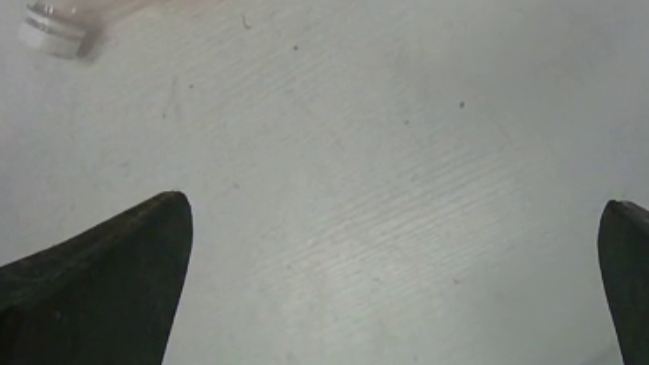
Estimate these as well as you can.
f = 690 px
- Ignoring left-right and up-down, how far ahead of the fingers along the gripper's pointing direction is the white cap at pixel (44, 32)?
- 18.6 cm.
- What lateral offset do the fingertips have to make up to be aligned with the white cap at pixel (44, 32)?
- Left by 18.6 cm.
